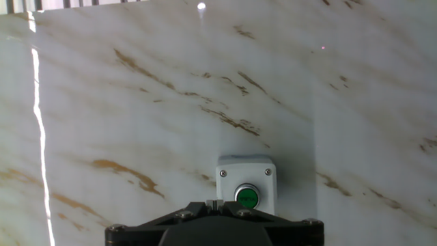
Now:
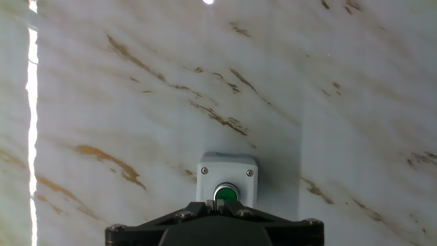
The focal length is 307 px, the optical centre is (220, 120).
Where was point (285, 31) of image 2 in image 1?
[289, 30]
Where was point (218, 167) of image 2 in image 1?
[236, 169]
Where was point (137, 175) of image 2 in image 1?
[155, 184]
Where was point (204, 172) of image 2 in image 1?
[223, 175]
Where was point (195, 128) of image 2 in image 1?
[208, 133]
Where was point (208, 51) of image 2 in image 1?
[214, 56]
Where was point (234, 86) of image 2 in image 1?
[243, 88]
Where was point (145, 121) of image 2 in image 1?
[158, 130]
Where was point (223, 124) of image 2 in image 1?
[235, 126]
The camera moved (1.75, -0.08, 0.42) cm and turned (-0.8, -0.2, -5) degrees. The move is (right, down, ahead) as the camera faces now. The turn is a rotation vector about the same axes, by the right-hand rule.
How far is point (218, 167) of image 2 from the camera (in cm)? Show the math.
Match in image 1: (236, 169)
Lens distortion: small
Without the rotation = (236, 169) rotated by (0.8, 0.2, 5) degrees = (233, 166)
Parallax in x = 233 − 218 = 15 px
Pixels from centre = 233 − 220 = 13 px
Depth = (focal length × move right − pixels from centre × move ahead) ÷ parallax = (307 × 1.75 − 13 × 0.42) ÷ 15 = (537.25 − 5.46) ÷ 15 = 531.79 ÷ 15 = 35.5 cm
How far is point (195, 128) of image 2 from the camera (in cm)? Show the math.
Match in image 1: (208, 133)
Lens distortion: small
Without the rotation = (208, 133) rotated by (0.8, 0.2, 5) degrees = (208, 128)
Parallax in x = 208 − 195 = 13 px
Pixels from centre = 208 − 220 = -12 px
Depth = (focal length × move right − pixels from centre × move ahead) ÷ parallax = (307 × 1.75 − (-12) × 0.42) ÷ 13 = (537.25 − (-5.04)) ÷ 13 = 542.29 ÷ 13 = 41.7 cm
